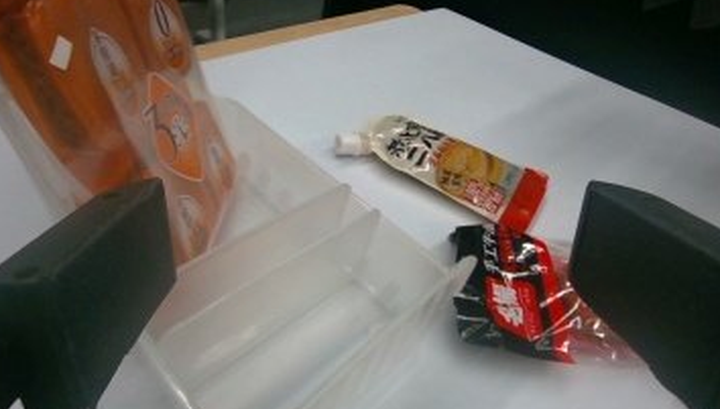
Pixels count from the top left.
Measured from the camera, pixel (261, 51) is 49.9 cm away.
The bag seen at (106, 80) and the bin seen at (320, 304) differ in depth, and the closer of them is the bag.
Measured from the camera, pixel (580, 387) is 25.2 cm away.
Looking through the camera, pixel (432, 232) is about 32.5 cm away.
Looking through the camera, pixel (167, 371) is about 13.1 cm away.
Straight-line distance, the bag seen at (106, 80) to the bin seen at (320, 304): 16.2 cm.
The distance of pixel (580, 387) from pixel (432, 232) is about 13.2 cm.
